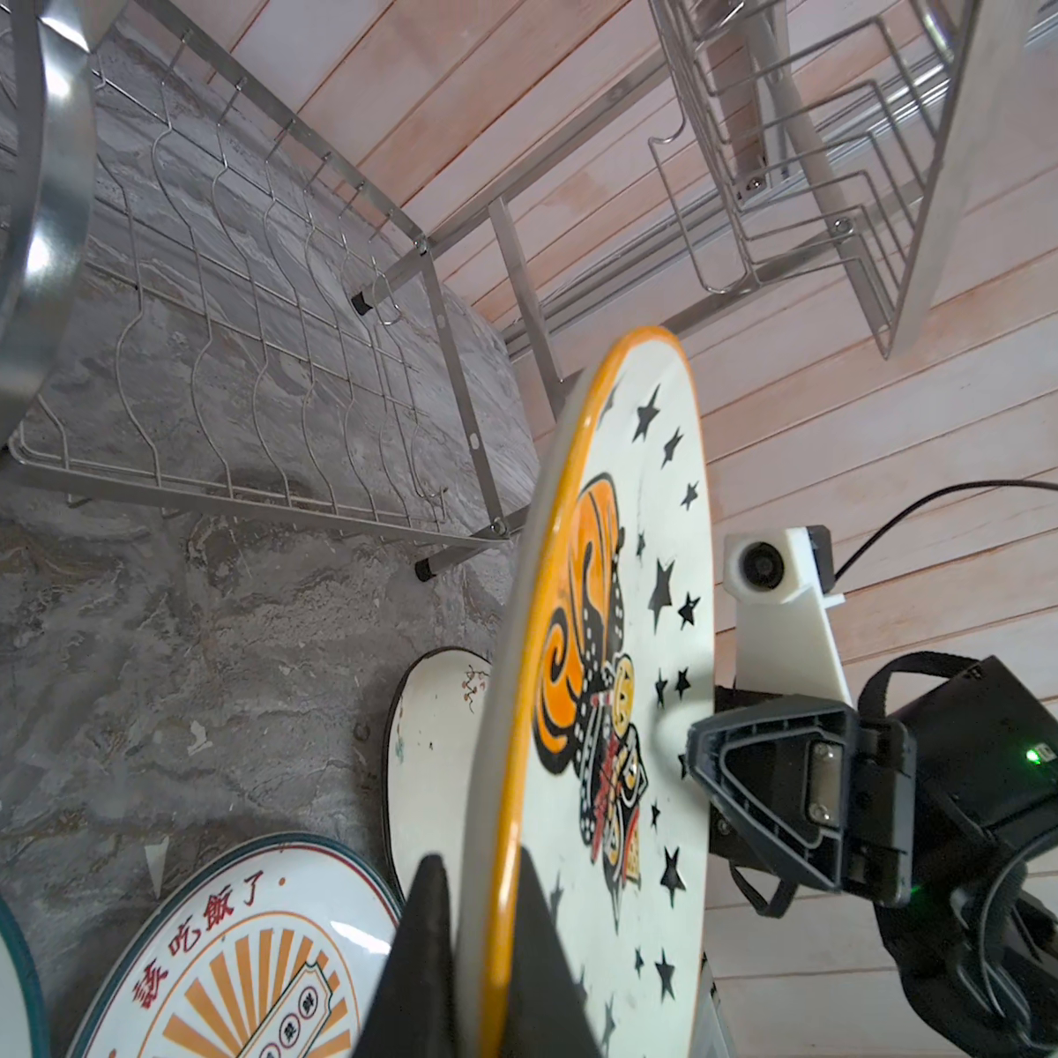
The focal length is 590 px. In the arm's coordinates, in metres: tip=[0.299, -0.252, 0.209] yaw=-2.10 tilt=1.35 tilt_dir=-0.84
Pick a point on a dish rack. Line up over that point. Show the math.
Dish rack: at (181, 376)
Spot straight below the gripper: (3, 972)
Offset right in the image ≈ -0.029 m (as if seen from straight overhead; perspective puts the point's pixel right of the landing spot)
Offset up in the image ≈ 0.250 m
Image right, in the arm's axes = (cos(yaw), sin(yaw)) = (cos(-2.10), sin(-2.10)) = (-0.505, -0.863)
Image up, in the arm's axes = (-sin(yaw), cos(yaw)) = (0.863, -0.505)
Move = offset right * image right + offset up * image up = -0.029 * (-0.505, -0.863) + 0.250 * (0.863, -0.505) = (0.230, -0.101) m
Goal = tip + move = (0.299, -0.252) + (0.230, -0.101) = (0.529, -0.353) m
Distance to move = sqrt(0.230^2 + (-0.101)^2) = 0.251 m
Lined up to begin with (within 0.02 m)? 0.251 >= 0.02, so no
